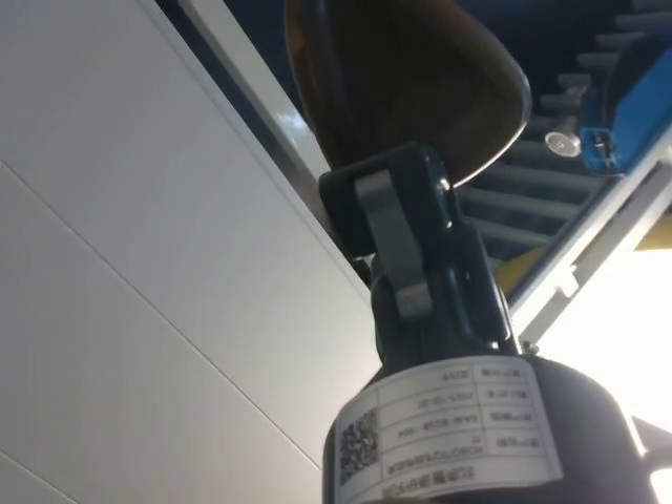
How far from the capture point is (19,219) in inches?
43.95

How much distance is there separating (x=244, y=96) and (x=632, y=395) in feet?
4.29

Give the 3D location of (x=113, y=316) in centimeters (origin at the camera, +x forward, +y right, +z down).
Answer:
(122.6, -42.8, 10.2)

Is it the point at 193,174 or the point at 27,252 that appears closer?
the point at 27,252

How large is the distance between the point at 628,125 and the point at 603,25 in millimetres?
659

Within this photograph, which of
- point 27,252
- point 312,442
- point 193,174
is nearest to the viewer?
point 27,252

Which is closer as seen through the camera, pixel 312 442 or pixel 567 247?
pixel 312 442

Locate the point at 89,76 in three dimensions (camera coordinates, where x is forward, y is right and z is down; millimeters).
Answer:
(1130, -435, -329)

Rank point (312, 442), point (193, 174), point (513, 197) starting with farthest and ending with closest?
point (513, 197) > point (312, 442) > point (193, 174)

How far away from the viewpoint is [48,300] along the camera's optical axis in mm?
1165

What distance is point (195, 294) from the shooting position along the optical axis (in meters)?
1.31

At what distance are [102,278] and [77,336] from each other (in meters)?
0.12

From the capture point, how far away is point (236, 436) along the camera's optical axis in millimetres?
1416

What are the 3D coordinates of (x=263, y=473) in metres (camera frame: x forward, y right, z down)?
(1.472, -0.172, 0.481)

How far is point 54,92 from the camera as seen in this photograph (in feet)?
3.62

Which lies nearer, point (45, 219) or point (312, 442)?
point (45, 219)

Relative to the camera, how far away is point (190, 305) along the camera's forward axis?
130.3 centimetres

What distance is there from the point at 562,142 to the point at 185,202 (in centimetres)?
129.4

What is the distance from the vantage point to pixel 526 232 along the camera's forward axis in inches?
88.21

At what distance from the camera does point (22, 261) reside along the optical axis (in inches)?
44.54

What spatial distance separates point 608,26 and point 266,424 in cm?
186.3

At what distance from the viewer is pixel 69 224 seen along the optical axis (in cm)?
115.8

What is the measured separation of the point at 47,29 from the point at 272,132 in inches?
29.37
